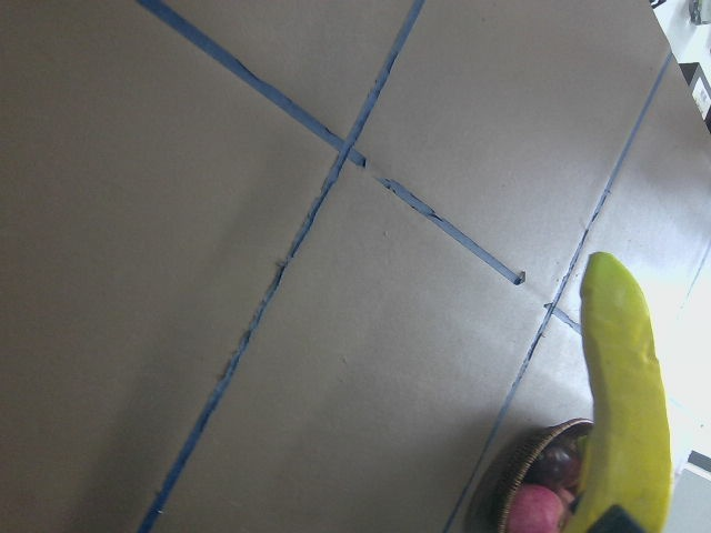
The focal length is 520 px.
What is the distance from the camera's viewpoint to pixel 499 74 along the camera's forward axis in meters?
0.545

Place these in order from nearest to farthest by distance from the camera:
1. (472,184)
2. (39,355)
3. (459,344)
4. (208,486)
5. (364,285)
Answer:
(39,355)
(208,486)
(364,285)
(472,184)
(459,344)

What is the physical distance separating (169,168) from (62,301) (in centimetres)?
11.7

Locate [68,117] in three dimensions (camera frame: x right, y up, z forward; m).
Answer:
(-0.180, 0.095, 0.323)

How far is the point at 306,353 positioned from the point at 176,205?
183mm

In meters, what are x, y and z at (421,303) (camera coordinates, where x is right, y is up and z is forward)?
(0.072, -0.037, 0.565)

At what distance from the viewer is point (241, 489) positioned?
46.3cm

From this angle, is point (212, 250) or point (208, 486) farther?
point (208, 486)

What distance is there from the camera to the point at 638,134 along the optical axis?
717 mm

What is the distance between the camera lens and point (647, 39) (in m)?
0.685

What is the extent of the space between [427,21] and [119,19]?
26.4 centimetres

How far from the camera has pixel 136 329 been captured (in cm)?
39.1

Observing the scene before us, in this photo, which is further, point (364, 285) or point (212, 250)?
point (364, 285)

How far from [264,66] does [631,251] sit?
0.649m

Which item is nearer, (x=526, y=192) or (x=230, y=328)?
(x=230, y=328)

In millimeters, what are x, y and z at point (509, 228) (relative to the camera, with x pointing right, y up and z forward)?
(185, 50, 625)

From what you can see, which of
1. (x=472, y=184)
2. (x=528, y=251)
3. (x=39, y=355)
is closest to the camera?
(x=39, y=355)

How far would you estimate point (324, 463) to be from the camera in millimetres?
518

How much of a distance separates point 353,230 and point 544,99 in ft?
0.982

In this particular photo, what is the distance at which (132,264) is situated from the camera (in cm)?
37.5

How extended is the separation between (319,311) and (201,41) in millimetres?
244

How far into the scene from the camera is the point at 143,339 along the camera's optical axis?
1.304ft

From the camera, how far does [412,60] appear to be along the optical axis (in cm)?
47.0
